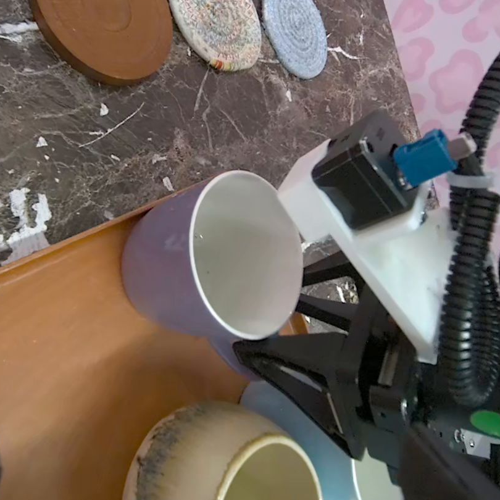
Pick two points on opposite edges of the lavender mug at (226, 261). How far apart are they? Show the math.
Actual span: about 10.0 cm
Edges: (149, 213), (296, 304)
Apparent span = sqrt((296 - 149)^2 + (304 - 213)^2) = 173 px
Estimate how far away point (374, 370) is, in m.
0.183
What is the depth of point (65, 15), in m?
0.278
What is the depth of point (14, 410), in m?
0.222
